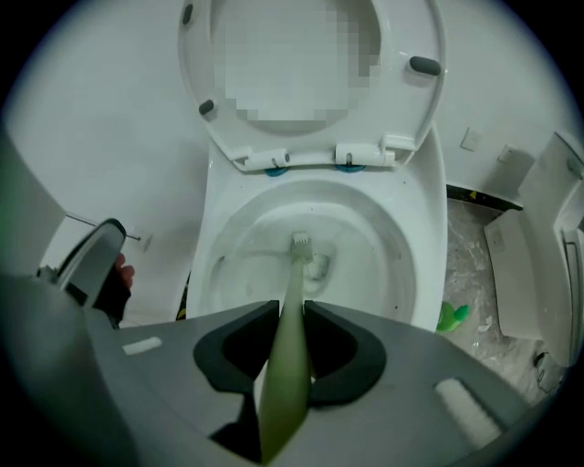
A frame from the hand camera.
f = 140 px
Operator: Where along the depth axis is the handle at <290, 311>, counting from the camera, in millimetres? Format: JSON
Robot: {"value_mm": 109}
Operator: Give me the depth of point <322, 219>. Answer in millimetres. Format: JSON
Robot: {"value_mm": 278}
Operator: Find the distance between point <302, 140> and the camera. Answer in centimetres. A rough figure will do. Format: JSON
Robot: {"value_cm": 19}
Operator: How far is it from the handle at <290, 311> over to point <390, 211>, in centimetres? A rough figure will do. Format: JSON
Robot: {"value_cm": 17}
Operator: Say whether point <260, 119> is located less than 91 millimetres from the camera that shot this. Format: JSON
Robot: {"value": false}
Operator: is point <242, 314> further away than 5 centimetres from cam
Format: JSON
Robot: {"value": true}
